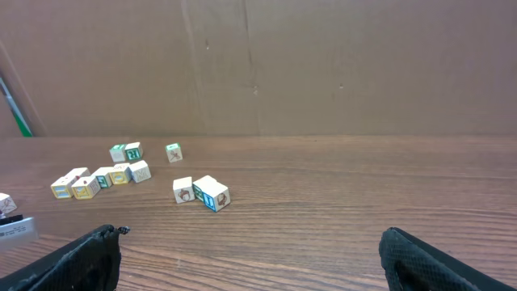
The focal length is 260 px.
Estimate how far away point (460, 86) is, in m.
0.505
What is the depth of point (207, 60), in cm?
61.1
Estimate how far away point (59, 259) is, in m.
0.068
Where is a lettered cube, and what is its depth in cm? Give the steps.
Position in the image: (182, 184)
Edge pixels: (181, 179), (185, 200)
Apparent size = sqrt((185 - 181)**2 + (200 - 179)**2) = 21 px
Real size ~ 3.6 cm
Distance from the camera = focal length * real size / apparent size = 260 * 3.6 / 21 = 44.6 cm
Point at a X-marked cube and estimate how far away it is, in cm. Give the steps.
Position in the image: (121, 170)
Edge pixels: (110, 175), (130, 172)
Apparent size = sqrt((130 - 110)**2 + (175 - 172)**2) = 20 px
Real size ~ 3.8 cm
Distance from the camera = focal length * real size / apparent size = 260 * 3.8 / 20 = 49.4 cm
